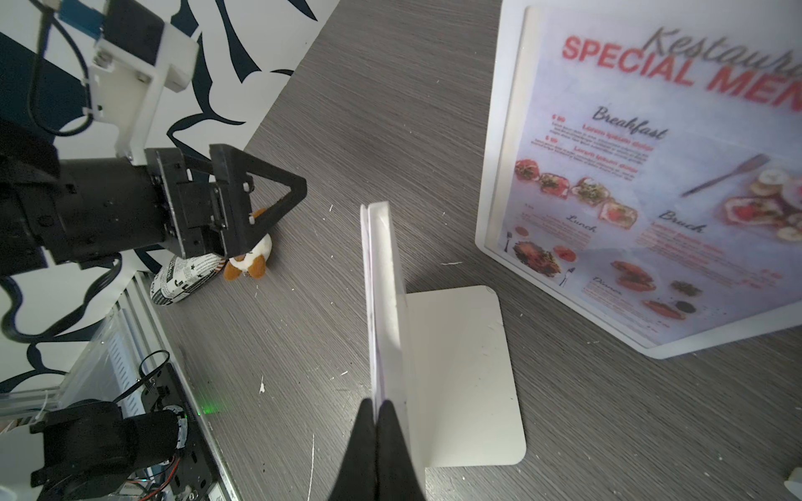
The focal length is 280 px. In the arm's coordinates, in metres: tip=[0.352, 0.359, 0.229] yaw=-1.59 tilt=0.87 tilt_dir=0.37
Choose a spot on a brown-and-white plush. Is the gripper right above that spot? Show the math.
Brown-and-white plush: pixel (252, 263)
Going straight down, the gripper lands at: (475, 375)
Gap right in the image: about -0.284 m
Gap up in the image: about 0.127 m
Image right, in the arm's axes = (cos(yaw), sin(yaw)) = (cos(-1.59), sin(-1.59)) = (-0.019, -1.000)
Image up, in the arm's axes = (-sin(yaw), cos(yaw)) = (1.000, -0.019)
Move = gap right * image right + gap up * image up = -0.284 * (-0.019, -1.000) + 0.127 * (1.000, -0.019) = (0.132, 0.282) m
Goal = tip + move = (0.352, 0.359) + (0.132, 0.282) = (0.484, 0.641) m
Length of the move = sqrt(0.132^2 + 0.282^2) = 0.311 m
Lined up (within 0.02 m)? 0.311 >= 0.02, so no
